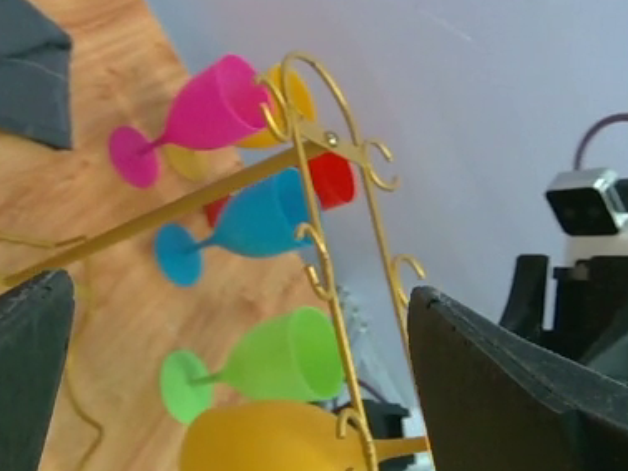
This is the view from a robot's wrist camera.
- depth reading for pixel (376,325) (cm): 104
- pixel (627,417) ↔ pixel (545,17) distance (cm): 76
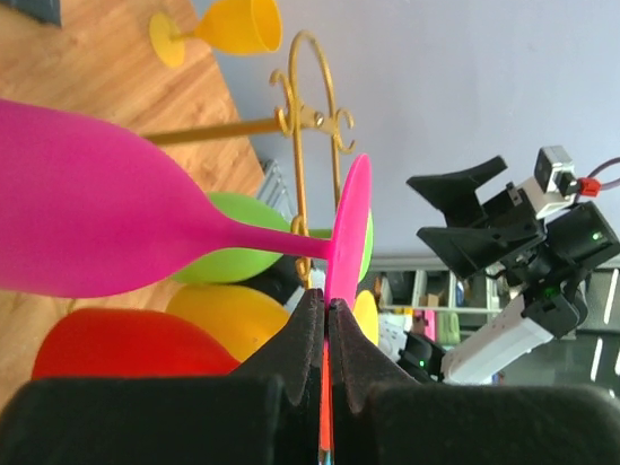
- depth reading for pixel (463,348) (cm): 66
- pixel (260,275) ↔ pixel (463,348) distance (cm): 33
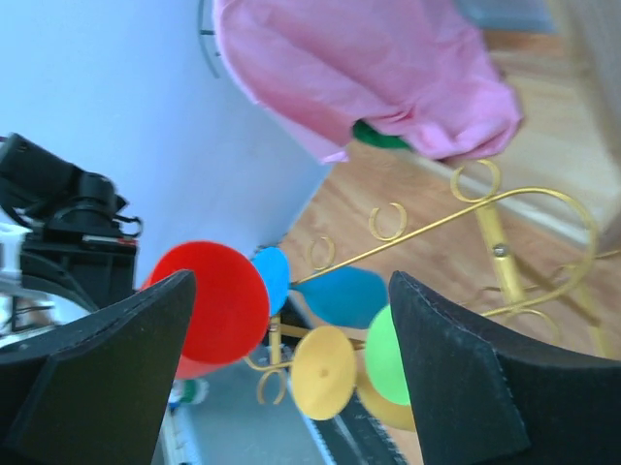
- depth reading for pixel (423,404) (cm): 11
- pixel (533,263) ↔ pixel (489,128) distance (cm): 24
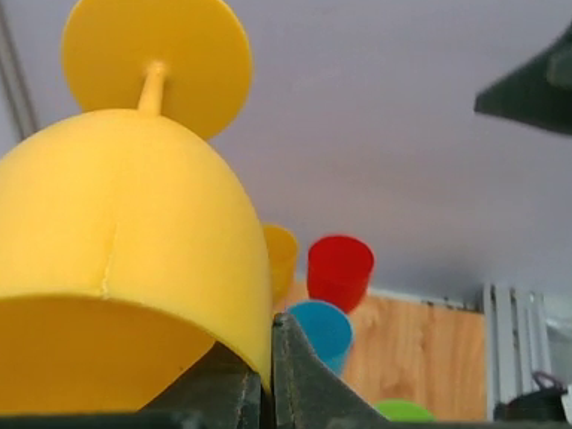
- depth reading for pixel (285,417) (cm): 8
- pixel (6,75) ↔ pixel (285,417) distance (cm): 88
